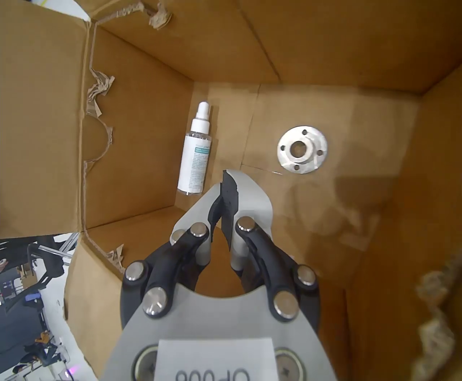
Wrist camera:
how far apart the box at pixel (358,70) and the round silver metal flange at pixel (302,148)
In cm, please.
8.8 cm

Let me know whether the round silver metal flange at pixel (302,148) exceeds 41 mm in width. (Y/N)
Y

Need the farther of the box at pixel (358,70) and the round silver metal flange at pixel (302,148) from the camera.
the round silver metal flange

